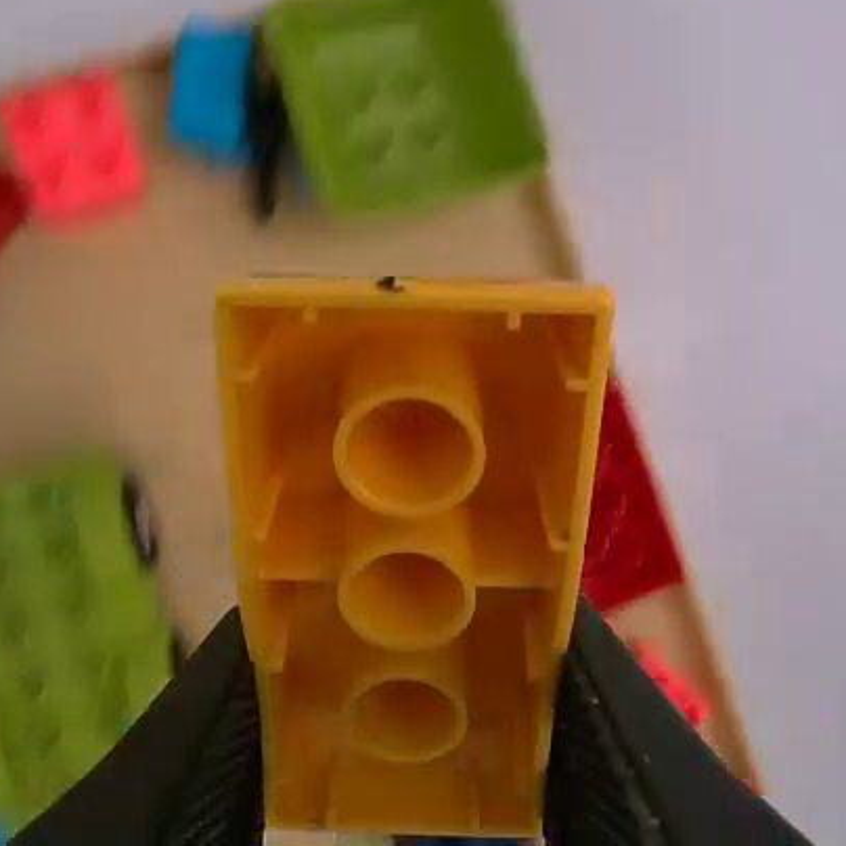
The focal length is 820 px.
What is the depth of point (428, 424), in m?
0.08
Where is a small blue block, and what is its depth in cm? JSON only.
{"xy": [210, 88], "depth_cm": 22.3}
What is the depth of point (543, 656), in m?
0.08
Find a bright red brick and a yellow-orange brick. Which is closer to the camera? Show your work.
Bright red brick: pixel (74, 145), depth ≈ 22.6 cm
Yellow-orange brick: pixel (417, 679), depth ≈ 8.4 cm
Depths: 8.4 < 22.6
Answer: yellow-orange brick
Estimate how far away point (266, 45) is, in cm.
22.7
